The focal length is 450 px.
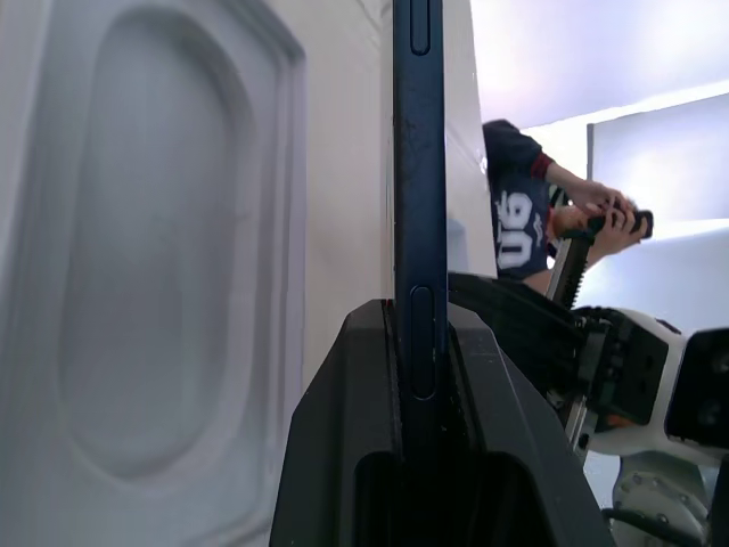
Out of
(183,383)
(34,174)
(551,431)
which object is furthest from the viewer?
(183,383)

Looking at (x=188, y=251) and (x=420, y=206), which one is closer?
(x=420, y=206)

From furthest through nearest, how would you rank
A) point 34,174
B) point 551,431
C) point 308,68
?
point 308,68, point 34,174, point 551,431

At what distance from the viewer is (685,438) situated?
18.2cm

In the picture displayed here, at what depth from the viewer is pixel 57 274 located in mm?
107

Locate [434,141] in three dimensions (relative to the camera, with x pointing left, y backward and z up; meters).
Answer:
(-0.012, -0.075, 0.022)

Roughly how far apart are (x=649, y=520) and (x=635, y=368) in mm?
103

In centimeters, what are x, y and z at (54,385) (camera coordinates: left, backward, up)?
(7.3, -10.5, -2.6)

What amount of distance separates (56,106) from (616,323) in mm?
199

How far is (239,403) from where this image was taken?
0.159 m

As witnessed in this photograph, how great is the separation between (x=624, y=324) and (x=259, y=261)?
147 millimetres

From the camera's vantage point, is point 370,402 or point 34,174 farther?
point 34,174

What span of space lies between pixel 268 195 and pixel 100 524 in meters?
0.125

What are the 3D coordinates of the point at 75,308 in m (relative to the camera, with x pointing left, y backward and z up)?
(0.073, -0.112, -0.008)

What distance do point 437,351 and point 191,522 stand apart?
0.107 metres

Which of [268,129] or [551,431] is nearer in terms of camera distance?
[551,431]

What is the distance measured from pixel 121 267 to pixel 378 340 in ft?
0.293

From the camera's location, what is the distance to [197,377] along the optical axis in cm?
14.8

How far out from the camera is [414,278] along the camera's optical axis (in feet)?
0.237

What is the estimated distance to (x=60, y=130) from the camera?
0.368 ft

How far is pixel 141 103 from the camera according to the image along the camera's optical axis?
136 mm

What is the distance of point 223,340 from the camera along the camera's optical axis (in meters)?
0.160

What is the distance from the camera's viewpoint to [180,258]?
0.485ft
